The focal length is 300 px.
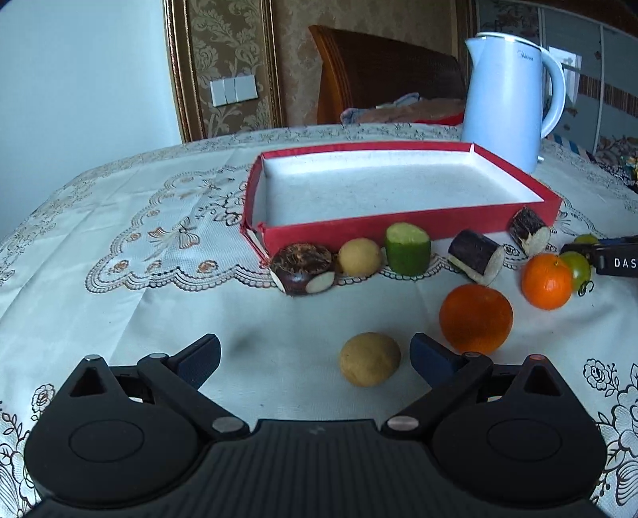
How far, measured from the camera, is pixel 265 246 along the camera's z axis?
21.6 centimetres

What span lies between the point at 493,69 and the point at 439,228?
1.135 ft

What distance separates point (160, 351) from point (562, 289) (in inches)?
10.72

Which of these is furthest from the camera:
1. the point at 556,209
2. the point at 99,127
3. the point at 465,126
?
the point at 99,127

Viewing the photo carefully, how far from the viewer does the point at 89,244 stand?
0.927ft

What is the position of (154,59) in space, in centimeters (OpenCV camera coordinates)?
(-48.9, -62.3, 64.8)

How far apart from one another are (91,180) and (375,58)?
1.369m

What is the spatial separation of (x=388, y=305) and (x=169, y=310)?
0.154 metres

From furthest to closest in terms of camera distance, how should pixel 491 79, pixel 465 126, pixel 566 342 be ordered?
1. pixel 465 126
2. pixel 491 79
3. pixel 566 342

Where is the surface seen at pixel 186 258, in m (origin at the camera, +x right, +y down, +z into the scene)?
(-0.113, -0.006, 0.245)

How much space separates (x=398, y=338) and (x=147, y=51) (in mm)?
995

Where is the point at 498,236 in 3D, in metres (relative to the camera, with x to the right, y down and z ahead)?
(0.175, -0.028, 0.248)

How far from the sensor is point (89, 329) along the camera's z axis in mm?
179

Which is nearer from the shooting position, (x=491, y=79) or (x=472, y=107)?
(x=491, y=79)

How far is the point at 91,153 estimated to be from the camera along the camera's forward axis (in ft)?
2.266

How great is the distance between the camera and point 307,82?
1.131 metres

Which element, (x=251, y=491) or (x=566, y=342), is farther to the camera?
(x=566, y=342)

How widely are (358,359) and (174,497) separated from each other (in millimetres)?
113

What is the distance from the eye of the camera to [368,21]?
1.200m

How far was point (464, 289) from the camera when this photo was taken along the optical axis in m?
0.158

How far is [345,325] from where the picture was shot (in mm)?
181

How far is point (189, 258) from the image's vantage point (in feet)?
0.804

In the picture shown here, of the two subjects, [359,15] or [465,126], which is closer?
[465,126]
